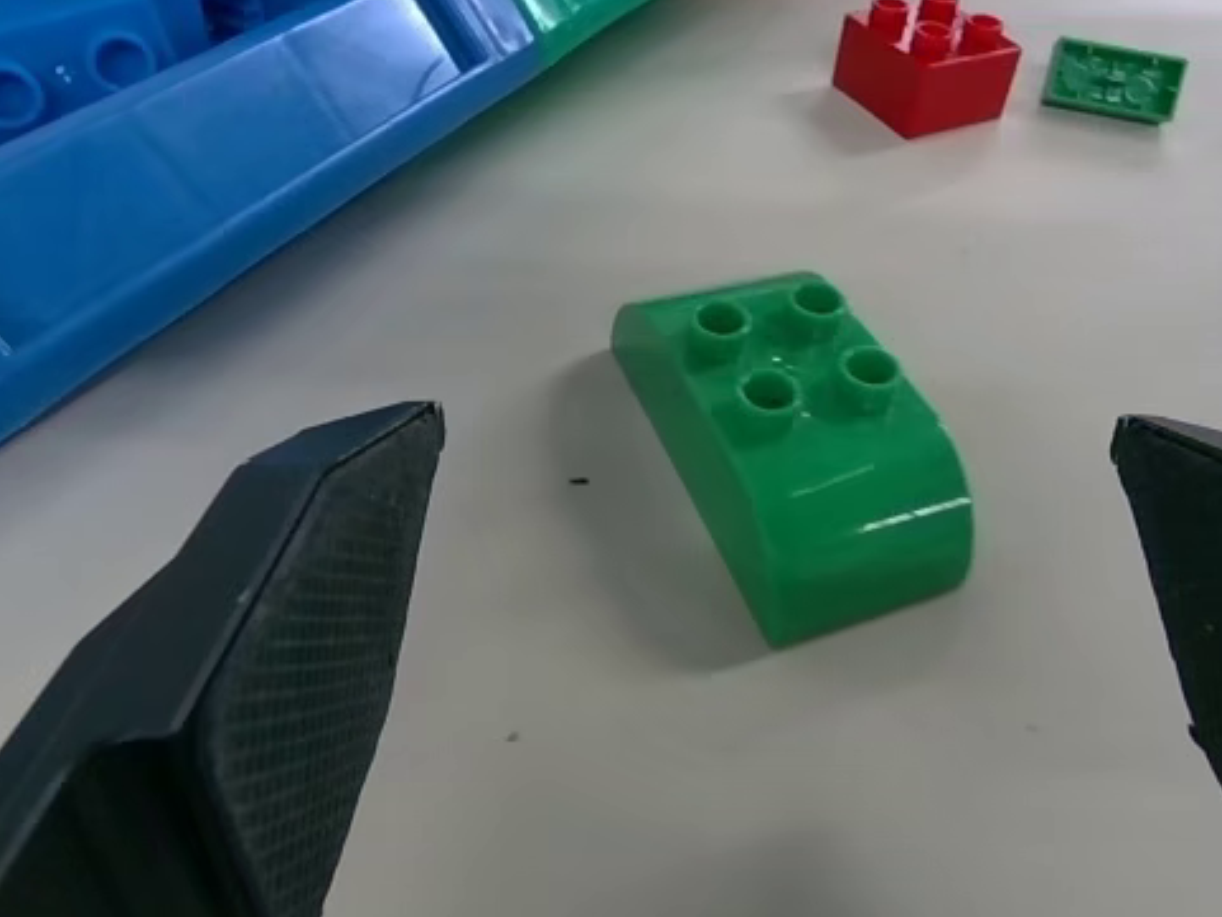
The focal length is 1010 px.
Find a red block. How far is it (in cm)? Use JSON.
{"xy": [941, 72], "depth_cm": 22.0}
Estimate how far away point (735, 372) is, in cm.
13.7
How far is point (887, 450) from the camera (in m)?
0.130
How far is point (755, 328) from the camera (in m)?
0.144
